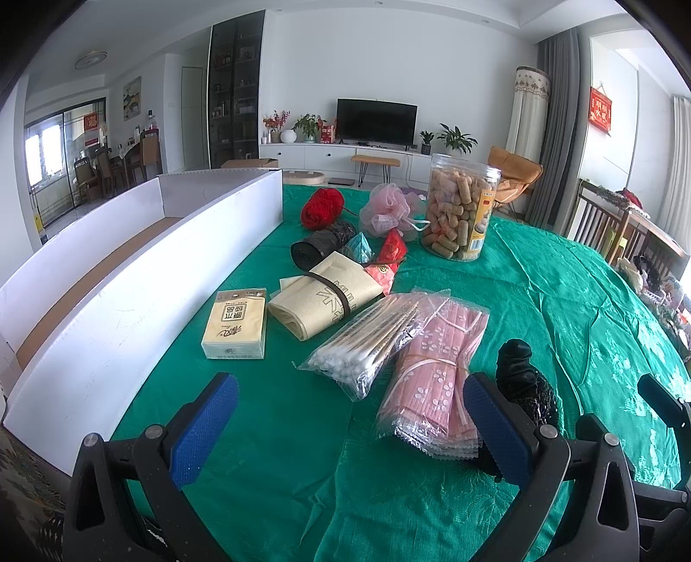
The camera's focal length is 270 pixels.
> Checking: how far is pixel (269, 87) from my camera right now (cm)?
The camera is 233 cm from pixel (269, 87).
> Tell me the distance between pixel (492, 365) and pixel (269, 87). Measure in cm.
The distance is about 348 cm.
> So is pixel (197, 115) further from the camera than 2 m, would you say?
yes
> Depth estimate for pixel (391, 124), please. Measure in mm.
I'd say 2422 mm.
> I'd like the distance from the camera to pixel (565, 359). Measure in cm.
I'd say 23 cm.
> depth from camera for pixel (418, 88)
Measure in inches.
Approximately 84 in.
